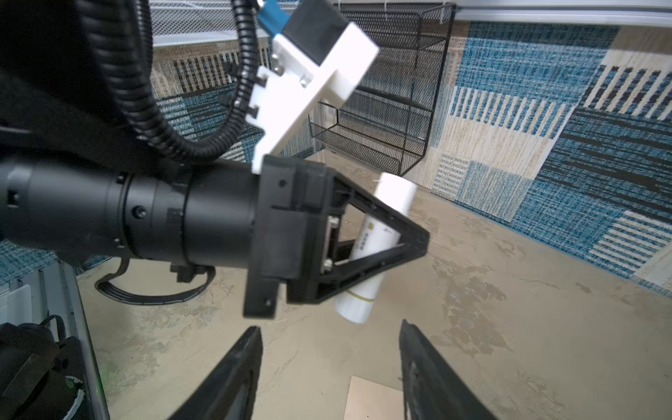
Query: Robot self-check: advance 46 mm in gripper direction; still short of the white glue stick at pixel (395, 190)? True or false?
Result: True.
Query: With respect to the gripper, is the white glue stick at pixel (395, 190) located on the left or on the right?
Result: Right.
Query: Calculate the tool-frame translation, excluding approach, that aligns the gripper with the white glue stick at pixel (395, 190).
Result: 41 mm right and 31 mm up.
